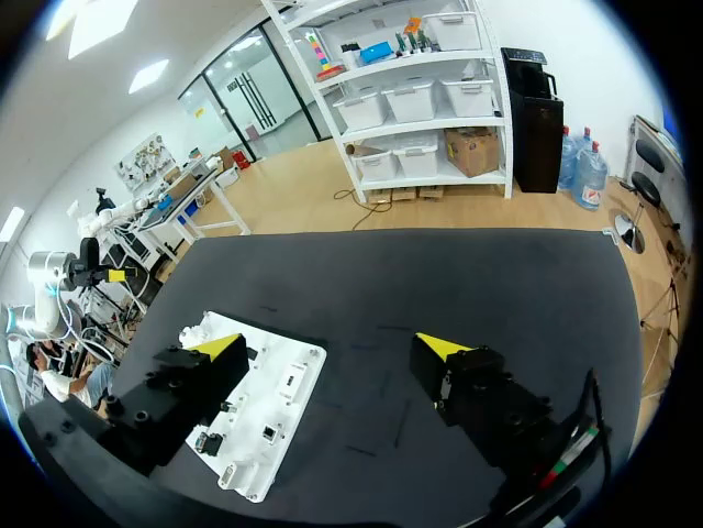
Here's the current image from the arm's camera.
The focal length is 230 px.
Could you estimate how far the board seen at column 280, row 408 is from the camera?
Options: 13 cm | 25 cm
-> 25 cm
In this picture, how far from the camera is the spot at column 334, row 173?
Options: 131 cm | 223 cm
-> 223 cm
Any idea how far the board seen at column 280, row 408 is from the spot at column 397, row 356?
Options: 16 cm | 11 cm | 8 cm | 24 cm
-> 16 cm
What depth does the camera see the spot at column 487, row 207 at?
Options: 78 cm | 123 cm
-> 123 cm
Seen from the camera, which is farther off, the spot at column 292, row 108 or the spot at column 358, row 409?
Options: the spot at column 292, row 108 | the spot at column 358, row 409
-> the spot at column 292, row 108
distance camera the spot at column 245, row 122
Options: 198 cm | 295 cm
-> 295 cm
